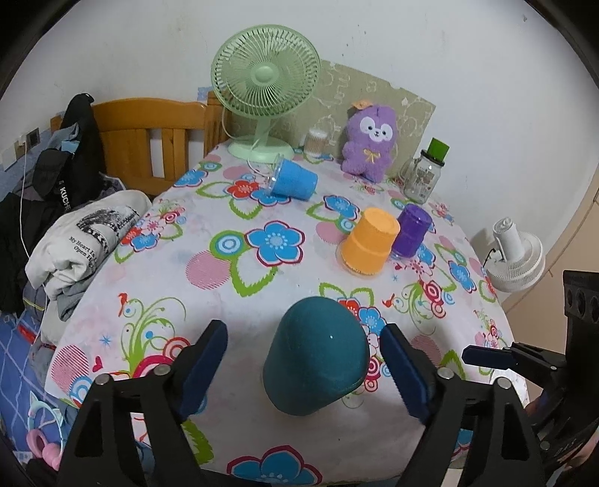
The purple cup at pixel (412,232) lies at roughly thirty-four centimetres from the camera.
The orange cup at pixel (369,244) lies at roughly twenty-eight centimetres from the camera.
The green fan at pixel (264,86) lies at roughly thirty-four centimetres from the camera.
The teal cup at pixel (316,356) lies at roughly eleven centimetres from the camera.
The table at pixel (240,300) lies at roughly twenty-five centimetres from the camera.
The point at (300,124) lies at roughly fifty-eight centimetres from the camera.
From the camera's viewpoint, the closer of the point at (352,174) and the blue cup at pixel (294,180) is the blue cup at pixel (294,180).
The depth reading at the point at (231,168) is forty-five centimetres.
